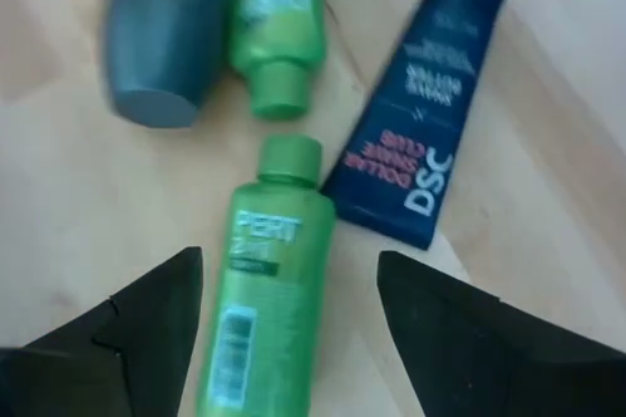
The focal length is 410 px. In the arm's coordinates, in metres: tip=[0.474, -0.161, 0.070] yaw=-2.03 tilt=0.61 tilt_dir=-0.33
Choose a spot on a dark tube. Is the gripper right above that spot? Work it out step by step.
Dark tube: at (420, 116)
Going straight down, the gripper lands at: (293, 279)
Gap right in the image ≈ 0.055 m
Gap up in the image ≈ 0.066 m
Image right, in the arm's axes = (cos(yaw), sin(yaw)) = (cos(-2.03), sin(-2.03)) = (-0.443, -0.896)
Image up, in the arm's axes = (-sin(yaw), cos(yaw)) = (0.896, -0.443)
Move = gap right × image right + gap up × image up = 0.055 × (-0.443, -0.896) + 0.066 × (0.896, -0.443) = (0.035, -0.079) m
New position = tip + move = (0.474, -0.161) + (0.035, -0.079) = (0.509, -0.240) m
Distance to move = √(0.035² + (-0.079)²) = 0.086 m
Lined up (within 0.02 m)? 0.086 ≥ 0.02, so no
